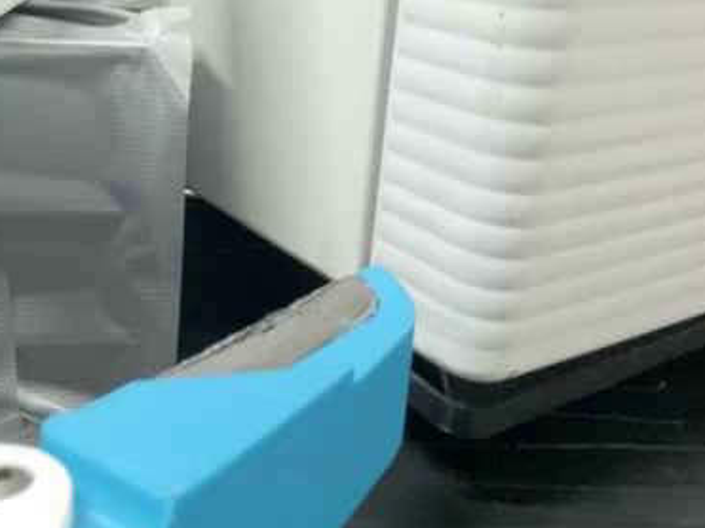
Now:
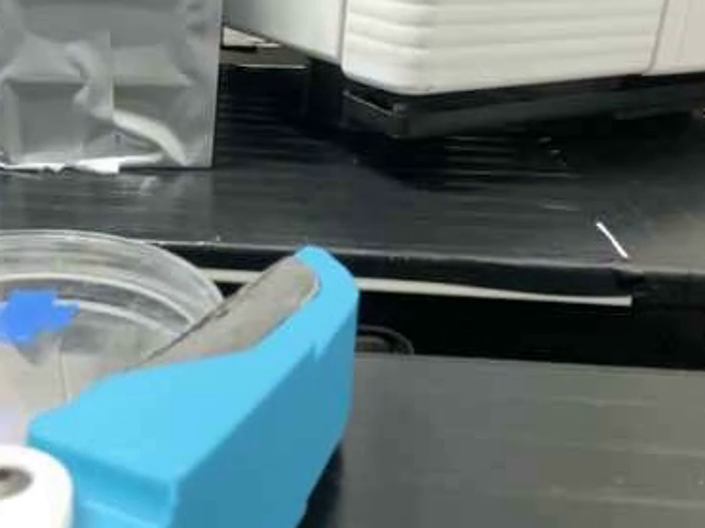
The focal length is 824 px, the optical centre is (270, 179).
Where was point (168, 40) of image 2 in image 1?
[99, 283]
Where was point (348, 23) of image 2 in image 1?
[376, 254]
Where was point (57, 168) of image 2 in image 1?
out of view
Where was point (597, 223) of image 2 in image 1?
out of view
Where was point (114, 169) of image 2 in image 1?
hidden
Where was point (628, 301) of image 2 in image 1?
out of view
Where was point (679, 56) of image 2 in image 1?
out of view
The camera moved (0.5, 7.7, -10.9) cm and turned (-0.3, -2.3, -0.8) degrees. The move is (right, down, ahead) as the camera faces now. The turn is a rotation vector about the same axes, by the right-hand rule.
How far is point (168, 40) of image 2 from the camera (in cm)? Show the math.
Same point in image 1: (99, 283)
Lens distortion: small
With the camera's turn undone = (99, 283) rotated by (0.3, 2.3, 0.8) degrees = (132, 276)
Shift in y = 276 - 40 = 236 px
Pixels from centre = 276 - 179 = 97 px
Depth = (focal length * move down - pixels from centre * move ahead) / shift = (824 * 7.7 - 97 * (-10.9)) / 236 = (6344.8 - (-1057.3)) / 236 = 7402.1 / 236 = 31.4 cm
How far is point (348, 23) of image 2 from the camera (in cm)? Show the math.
Same point in image 1: (376, 254)
Lens distortion: small
With the camera's turn undone = (376, 254) rotated by (0.3, 2.3, 0.8) degrees = (409, 252)
Shift in y = 252 - 23 = 229 px
Pixels from centre = 252 - 179 = 73 px
Depth = (focal length * move down - pixels from centre * move ahead) / shift = (824 * 7.7 - 73 * (-10.9)) / 229 = (6344.8 - (-795.7)) / 229 = 7140.5 / 229 = 31.2 cm
